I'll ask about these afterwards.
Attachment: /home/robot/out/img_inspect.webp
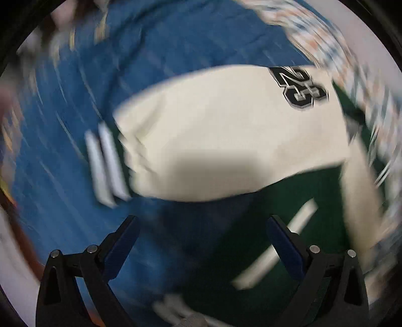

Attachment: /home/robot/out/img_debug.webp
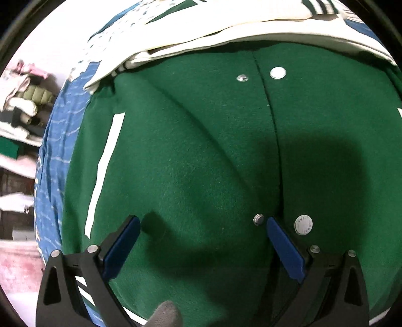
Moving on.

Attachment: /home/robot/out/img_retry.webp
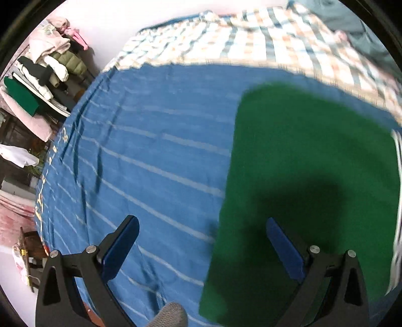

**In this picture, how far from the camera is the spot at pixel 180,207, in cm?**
24

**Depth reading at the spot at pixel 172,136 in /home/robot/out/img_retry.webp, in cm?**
30

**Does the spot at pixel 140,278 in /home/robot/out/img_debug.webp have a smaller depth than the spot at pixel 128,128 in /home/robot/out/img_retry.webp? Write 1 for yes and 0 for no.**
1

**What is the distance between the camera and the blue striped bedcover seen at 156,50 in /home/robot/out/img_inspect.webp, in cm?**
18

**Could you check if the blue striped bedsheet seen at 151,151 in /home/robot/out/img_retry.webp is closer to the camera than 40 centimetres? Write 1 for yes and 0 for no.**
1

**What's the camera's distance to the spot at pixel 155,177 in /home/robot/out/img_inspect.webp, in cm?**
17

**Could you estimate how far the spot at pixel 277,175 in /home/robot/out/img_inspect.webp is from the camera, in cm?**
19

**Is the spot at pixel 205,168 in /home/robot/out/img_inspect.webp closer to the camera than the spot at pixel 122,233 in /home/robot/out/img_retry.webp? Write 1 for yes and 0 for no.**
0

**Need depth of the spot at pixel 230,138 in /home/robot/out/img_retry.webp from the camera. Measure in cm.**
26

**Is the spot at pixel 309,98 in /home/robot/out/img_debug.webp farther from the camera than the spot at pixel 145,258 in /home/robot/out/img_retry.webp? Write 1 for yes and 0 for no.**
0

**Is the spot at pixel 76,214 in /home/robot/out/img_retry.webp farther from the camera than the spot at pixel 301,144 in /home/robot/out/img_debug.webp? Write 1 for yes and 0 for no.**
1

